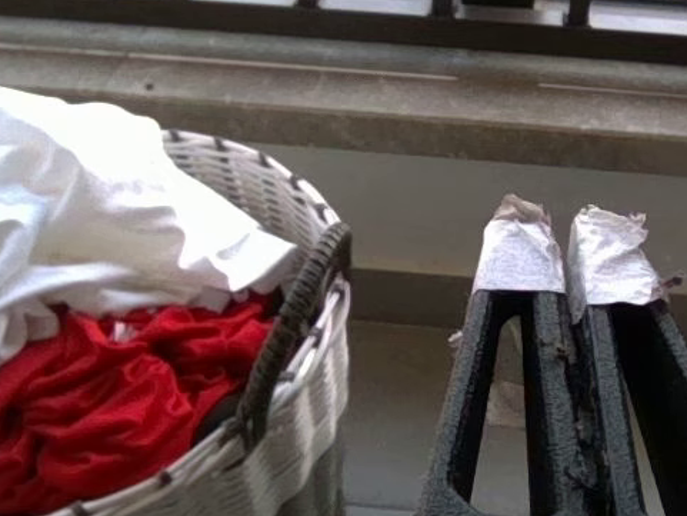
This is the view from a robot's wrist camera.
Report the depth value at the point at (123, 173). Tell me briefly.
The depth is 56.5 centimetres.
Give me the range from the camera to the point at (579, 127). Tell me briefly.
About 82.1 centimetres from the camera.
How far from the camera would you say the point at (139, 96) is? Tell me briefly.
Somewhere near 90.4 centimetres.
